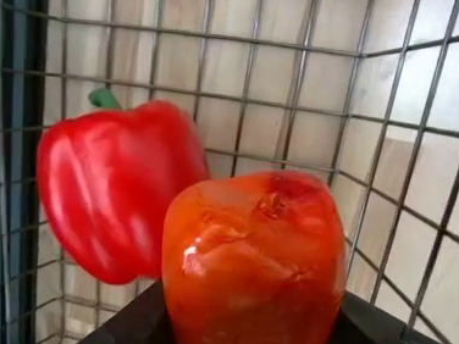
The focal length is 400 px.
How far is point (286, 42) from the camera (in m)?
0.195
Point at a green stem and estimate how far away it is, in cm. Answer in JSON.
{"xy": [103, 99], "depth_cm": 20.5}
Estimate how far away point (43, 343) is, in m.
0.274
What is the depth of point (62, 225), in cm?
16.9
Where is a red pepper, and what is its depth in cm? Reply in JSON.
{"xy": [120, 156], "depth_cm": 15.7}
